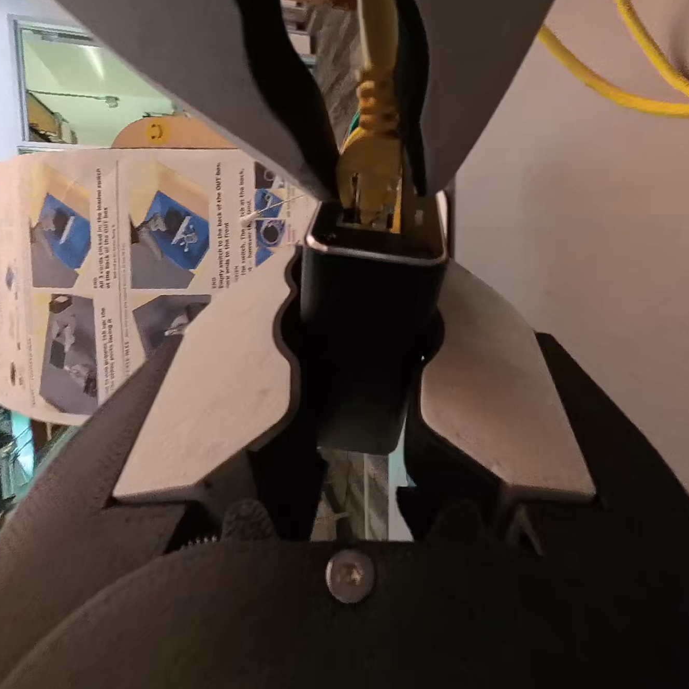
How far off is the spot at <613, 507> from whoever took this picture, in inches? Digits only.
2.5
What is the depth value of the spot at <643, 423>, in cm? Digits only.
25.1
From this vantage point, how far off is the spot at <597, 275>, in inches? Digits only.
10.5
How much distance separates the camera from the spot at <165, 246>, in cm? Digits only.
41.7
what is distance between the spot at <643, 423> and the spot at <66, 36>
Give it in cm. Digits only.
468.5
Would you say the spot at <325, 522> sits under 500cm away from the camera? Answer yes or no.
yes
